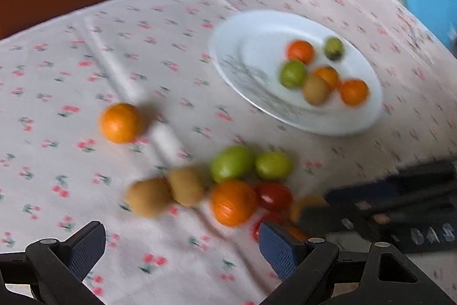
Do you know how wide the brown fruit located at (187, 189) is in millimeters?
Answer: 22
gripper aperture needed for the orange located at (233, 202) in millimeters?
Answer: 31
